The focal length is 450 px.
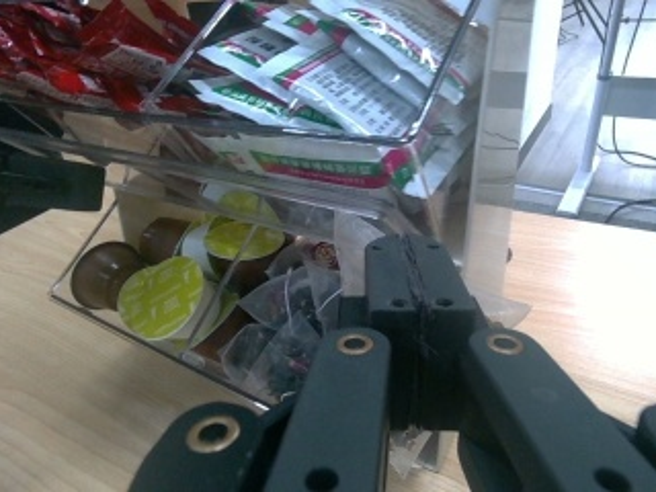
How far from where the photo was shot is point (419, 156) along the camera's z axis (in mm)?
159

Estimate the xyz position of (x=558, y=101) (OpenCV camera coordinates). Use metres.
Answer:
(1.302, -0.817, 2.405)

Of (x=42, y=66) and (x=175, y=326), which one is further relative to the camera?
(x=175, y=326)

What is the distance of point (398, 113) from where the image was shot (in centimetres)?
17.9

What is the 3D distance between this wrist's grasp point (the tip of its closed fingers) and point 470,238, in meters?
0.088

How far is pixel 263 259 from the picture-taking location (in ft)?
0.970

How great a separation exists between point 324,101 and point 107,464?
26.6cm

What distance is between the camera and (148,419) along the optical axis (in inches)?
12.37

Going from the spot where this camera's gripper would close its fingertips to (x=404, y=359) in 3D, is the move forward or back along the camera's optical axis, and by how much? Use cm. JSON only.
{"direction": "back", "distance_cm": 2.9}

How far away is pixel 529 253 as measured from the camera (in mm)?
399

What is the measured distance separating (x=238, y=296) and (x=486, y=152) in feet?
0.588

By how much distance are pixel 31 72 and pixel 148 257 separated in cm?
16.0

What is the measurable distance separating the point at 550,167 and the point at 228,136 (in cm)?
193.9

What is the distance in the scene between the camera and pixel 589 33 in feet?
10.845

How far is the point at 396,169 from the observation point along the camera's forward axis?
0.160 meters

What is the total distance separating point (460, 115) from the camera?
0.579 ft

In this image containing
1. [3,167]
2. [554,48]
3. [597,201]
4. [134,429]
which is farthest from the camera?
[554,48]

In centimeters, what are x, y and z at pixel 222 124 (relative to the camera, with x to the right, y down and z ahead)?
(-4.2, -4.9, 18.4)

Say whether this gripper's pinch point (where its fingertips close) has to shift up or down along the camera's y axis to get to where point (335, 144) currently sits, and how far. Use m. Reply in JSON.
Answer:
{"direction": "up", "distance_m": 0.043}

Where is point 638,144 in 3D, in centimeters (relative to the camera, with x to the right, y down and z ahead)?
(135.3, -44.3, 182.6)

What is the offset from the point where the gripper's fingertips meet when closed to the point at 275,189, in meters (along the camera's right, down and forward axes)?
(-0.040, -0.030, 0.081)

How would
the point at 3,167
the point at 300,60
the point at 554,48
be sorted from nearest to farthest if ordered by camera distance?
the point at 300,60 → the point at 3,167 → the point at 554,48

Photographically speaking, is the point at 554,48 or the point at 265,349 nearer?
the point at 265,349

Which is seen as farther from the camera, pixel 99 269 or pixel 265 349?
pixel 99 269

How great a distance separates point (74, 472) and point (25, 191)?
17.5 cm

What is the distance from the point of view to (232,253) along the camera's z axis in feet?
0.970

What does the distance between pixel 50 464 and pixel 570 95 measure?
9.384 ft
